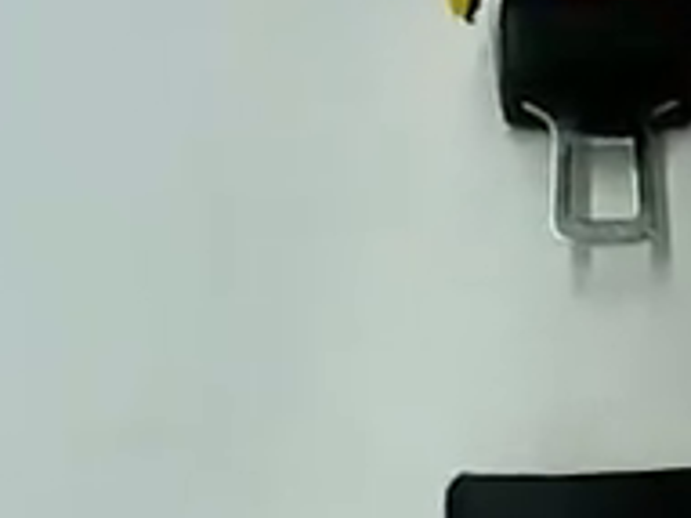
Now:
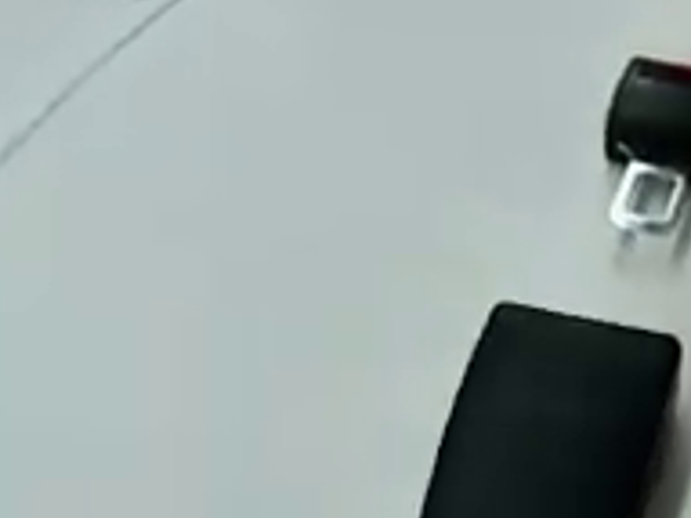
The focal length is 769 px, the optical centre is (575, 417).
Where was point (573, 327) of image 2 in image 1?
[591, 489]
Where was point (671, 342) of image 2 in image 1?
out of view
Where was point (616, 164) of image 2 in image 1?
[530, 136]
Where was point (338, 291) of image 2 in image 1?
[209, 453]
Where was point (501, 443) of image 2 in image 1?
out of view
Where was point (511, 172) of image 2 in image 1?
[387, 187]
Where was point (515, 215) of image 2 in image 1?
[414, 258]
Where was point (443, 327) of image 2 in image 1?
[372, 475]
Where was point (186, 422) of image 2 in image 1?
out of view
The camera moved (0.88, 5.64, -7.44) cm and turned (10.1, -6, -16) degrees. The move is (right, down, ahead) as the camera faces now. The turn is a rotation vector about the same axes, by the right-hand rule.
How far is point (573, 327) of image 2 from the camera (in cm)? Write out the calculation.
Same point in image 1: (591, 489)
Lens distortion: small
Corrected for the turn = (591, 489) rotated by (-10.1, 6, 16) degrees = (632, 642)
Disparity in y = 642 - 327 = 315 px
Pixels from centre = 642 - 417 = 225 px
Depth = (focal length * move down - pixels from centre * move ahead) / disparity = (769 * 5.64 - 225 * (-7.44)) / 315 = (4337.16 - (-1674)) / 315 = 6011.16 / 315 = 19.1 cm
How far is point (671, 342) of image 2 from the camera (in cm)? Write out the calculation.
Same point in image 1: out of view, so can't triangulate
Depth ~ 19.0 cm
